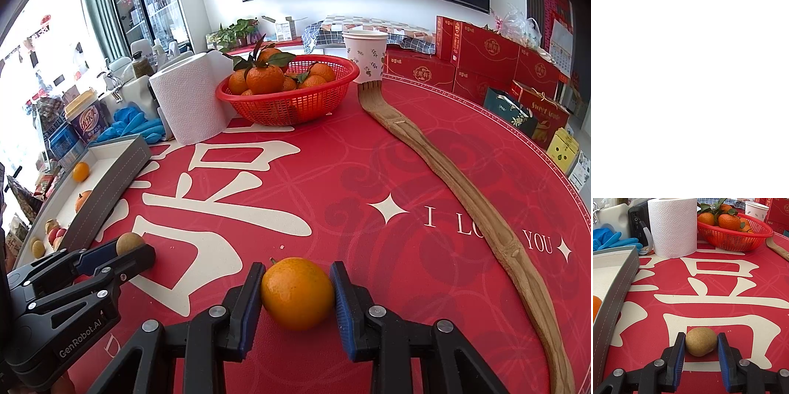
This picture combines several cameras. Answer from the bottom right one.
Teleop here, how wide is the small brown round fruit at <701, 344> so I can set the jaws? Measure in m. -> 0.027 m.
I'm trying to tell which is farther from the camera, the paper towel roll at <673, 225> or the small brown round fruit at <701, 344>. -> The paper towel roll.
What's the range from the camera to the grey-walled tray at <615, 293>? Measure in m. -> 0.128 m.
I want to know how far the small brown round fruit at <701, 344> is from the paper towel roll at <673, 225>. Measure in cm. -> 16.0 cm.
